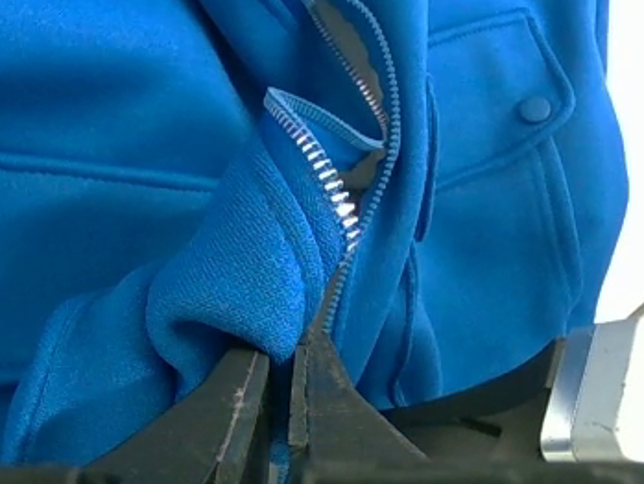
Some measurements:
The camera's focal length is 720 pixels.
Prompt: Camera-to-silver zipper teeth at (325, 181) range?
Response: 14.1 centimeters

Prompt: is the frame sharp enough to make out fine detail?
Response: It's a bit soft overall, though the larger metal teeth are still distinguishable.

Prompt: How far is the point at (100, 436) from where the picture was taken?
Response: 12.9 centimeters

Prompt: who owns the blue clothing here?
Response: Can't tell from the photo.

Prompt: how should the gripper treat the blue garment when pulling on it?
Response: Pinch firmly, pull gently, don't snag the zip.

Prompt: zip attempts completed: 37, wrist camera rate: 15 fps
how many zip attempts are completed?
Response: 37 attempts

